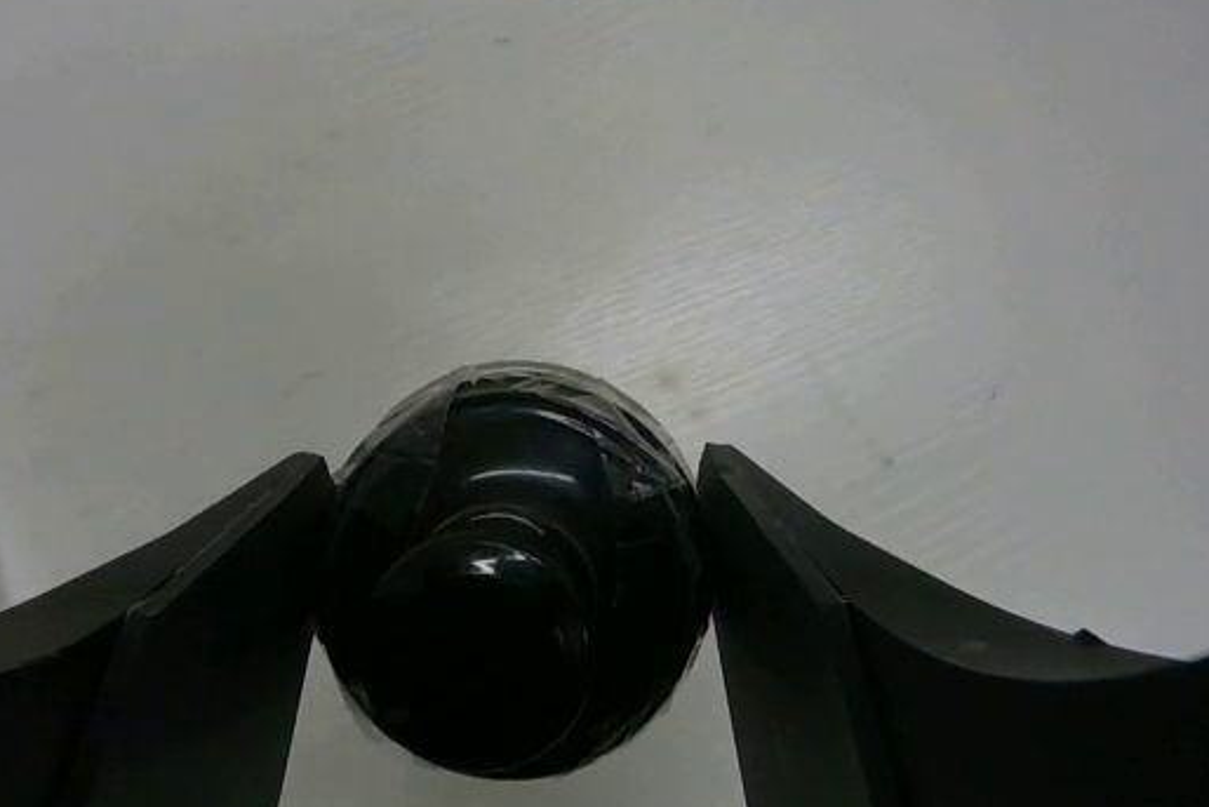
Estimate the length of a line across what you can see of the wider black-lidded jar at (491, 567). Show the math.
True size ≈ 5.0 cm
Opposite edges: (334, 543), (706, 600)
Size in the image = sqrt((706 - 334)^2 + (600 - 543)^2) = 376 px
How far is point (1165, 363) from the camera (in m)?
0.268
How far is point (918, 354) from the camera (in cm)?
27.2
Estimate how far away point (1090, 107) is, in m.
0.284
